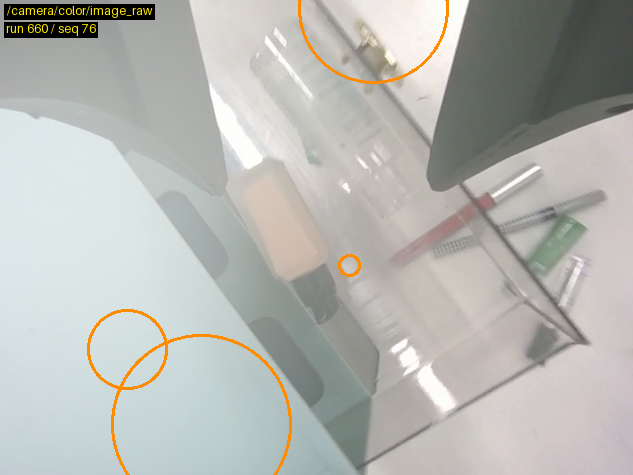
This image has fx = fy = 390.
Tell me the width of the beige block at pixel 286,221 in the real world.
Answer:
3.7 centimetres
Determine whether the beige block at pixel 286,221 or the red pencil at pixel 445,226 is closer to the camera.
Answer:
the beige block
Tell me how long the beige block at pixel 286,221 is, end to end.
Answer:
6.8 centimetres
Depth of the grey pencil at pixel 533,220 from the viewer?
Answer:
29.9 centimetres
